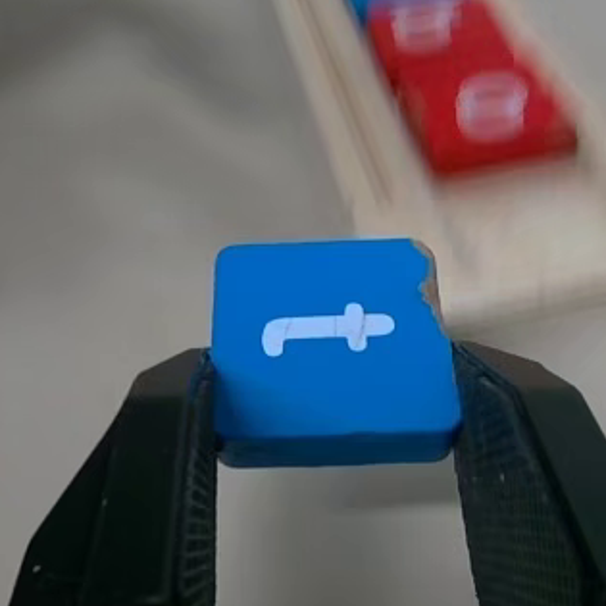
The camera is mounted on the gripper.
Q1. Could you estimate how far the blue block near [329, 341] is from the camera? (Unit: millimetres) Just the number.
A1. 97

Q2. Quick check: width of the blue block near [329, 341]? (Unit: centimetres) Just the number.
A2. 3.0

